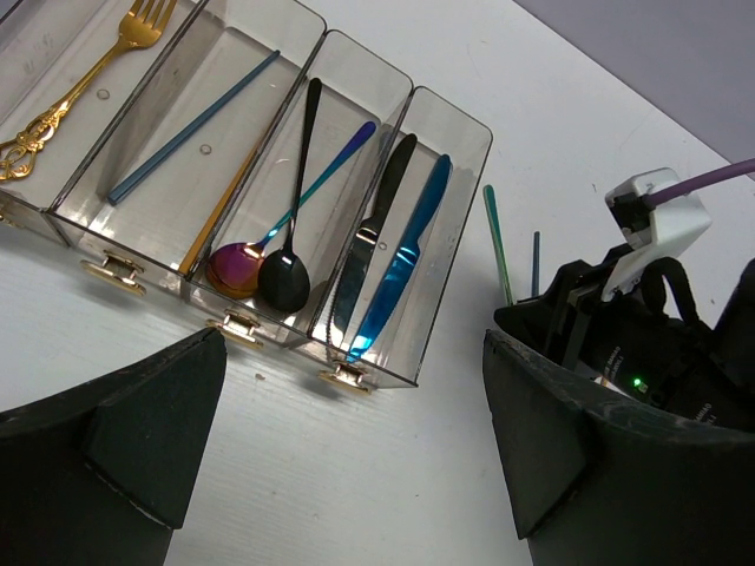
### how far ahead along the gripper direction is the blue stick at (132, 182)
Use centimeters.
Roughly 17.9 cm

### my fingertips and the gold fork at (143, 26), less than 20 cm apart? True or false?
False

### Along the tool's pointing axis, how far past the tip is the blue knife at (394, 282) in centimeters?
Roughly 16.4 cm

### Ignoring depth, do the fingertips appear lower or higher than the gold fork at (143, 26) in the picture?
Lower

